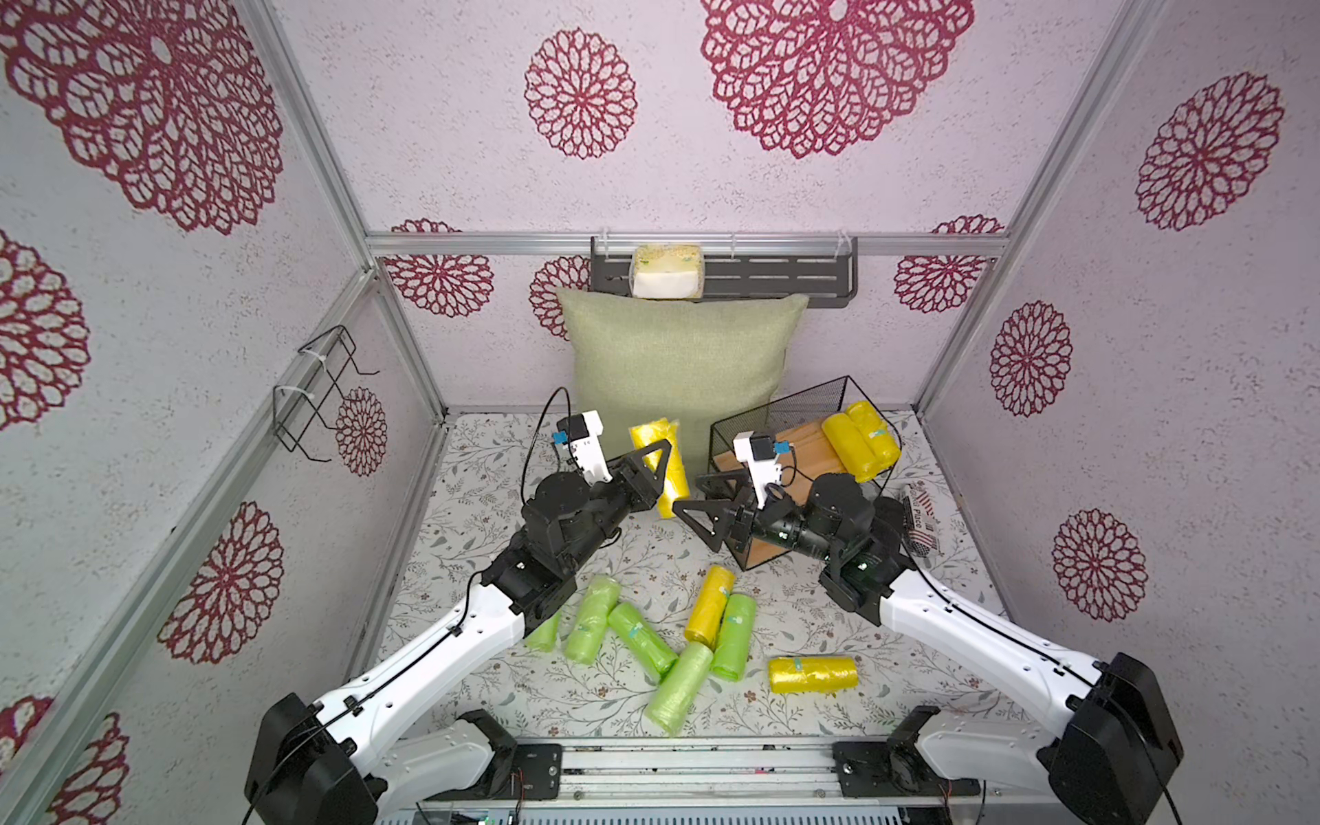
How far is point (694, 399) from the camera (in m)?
0.915
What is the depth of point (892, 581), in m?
0.557
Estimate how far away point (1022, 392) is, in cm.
95.5
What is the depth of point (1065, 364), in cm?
85.3
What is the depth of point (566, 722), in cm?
80.2
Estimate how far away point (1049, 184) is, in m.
0.853
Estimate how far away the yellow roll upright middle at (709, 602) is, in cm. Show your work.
Real size: about 13.4 cm
Opposite edges: (697, 638), (721, 565)
Apparent size = sqrt((721 - 697)^2 + (638 - 565)^2) = 77 px
Focal length: about 510 px
Depth = focal length * real size / apparent size = 510 * 13.4 / 77 = 88.8 cm
